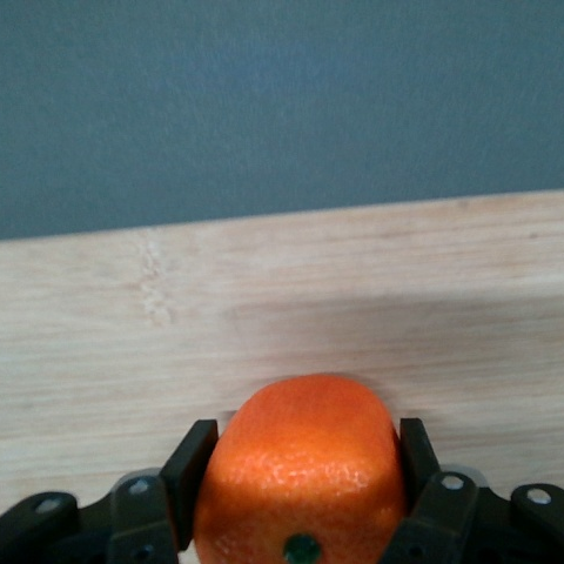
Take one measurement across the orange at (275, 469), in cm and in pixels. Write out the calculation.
Physical span ≈ 5.3 cm
Endpoints: (207, 469), (400, 469)
Span in the image = 400 - 207 = 193 px
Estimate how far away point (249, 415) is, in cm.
13.6
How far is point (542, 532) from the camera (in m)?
0.095
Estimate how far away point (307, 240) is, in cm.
15.8
